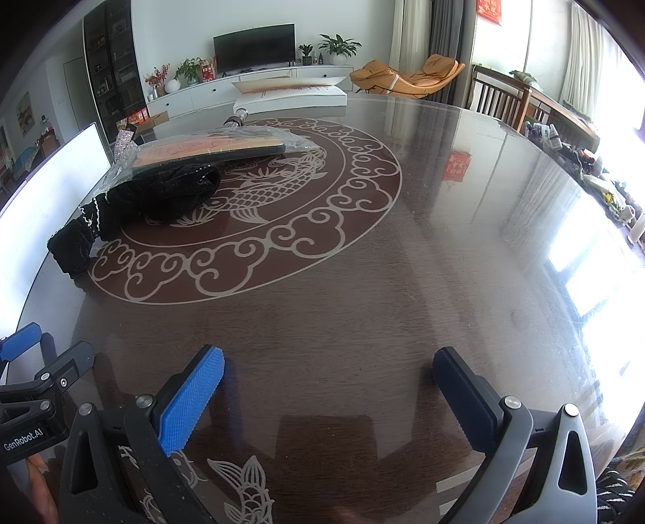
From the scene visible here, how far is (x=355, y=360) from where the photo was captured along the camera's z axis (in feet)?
0.38

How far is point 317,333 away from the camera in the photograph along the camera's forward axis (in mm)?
126

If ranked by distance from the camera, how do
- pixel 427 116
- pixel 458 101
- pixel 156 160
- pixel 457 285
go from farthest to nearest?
pixel 458 101 > pixel 427 116 > pixel 156 160 > pixel 457 285

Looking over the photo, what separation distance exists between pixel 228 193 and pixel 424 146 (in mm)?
247

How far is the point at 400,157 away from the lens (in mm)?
247

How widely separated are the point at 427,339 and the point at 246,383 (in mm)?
95

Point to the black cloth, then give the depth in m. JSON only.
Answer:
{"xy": [161, 198], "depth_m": 0.160}

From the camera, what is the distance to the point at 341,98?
0.37 metres

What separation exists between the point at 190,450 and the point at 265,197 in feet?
0.61

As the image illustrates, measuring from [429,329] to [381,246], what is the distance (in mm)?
65

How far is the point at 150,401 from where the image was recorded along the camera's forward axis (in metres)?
0.06

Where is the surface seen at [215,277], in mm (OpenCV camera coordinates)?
(-70, 0, 147)

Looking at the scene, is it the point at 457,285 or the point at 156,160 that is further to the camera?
the point at 156,160

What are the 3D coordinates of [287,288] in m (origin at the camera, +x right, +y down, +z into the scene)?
(-0.022, 0.006, 0.142)

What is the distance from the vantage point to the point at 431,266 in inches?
5.99

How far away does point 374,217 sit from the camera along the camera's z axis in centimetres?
18.0

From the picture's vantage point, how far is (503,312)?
0.428 ft

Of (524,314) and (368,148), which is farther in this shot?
(368,148)
